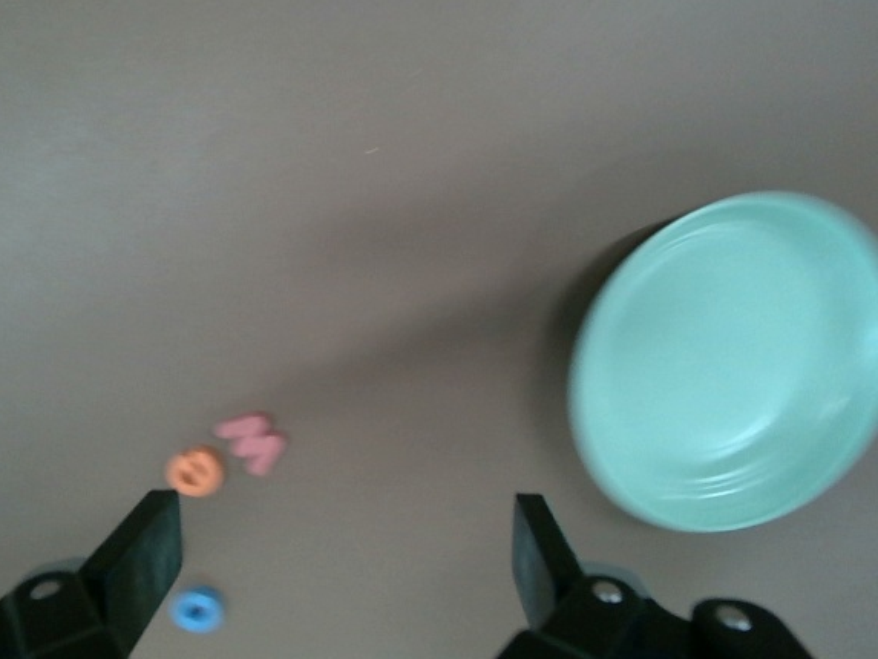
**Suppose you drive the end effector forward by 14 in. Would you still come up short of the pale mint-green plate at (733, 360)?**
Nope

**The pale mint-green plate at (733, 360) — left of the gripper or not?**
Nope

